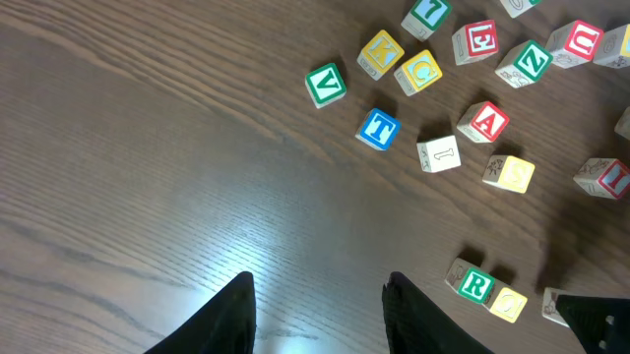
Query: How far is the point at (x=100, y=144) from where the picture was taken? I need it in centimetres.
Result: 32.4 centimeters
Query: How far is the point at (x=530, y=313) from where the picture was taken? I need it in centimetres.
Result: 35.3 centimeters
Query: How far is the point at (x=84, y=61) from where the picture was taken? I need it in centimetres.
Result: 31.6 centimeters
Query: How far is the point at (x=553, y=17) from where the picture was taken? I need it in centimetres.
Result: 32.5 centimeters
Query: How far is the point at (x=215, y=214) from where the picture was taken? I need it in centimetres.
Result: 33.4 centimeters
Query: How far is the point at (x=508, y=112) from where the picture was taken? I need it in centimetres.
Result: 33.2 centimeters
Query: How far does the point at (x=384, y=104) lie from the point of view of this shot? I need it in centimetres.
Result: 32.8 centimeters
